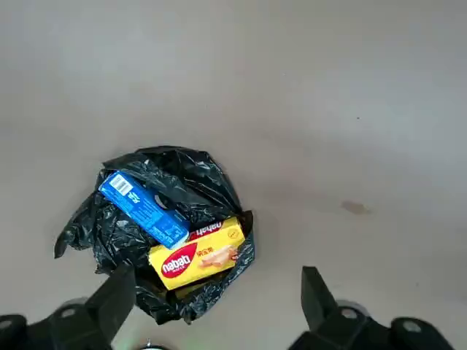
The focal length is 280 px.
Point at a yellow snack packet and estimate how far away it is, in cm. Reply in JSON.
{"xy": [208, 253], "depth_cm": 58.6}
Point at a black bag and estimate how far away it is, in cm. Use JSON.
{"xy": [192, 185], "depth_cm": 53.8}
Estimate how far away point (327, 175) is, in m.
0.587
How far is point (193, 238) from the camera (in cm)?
57.7
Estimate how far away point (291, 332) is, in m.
0.703
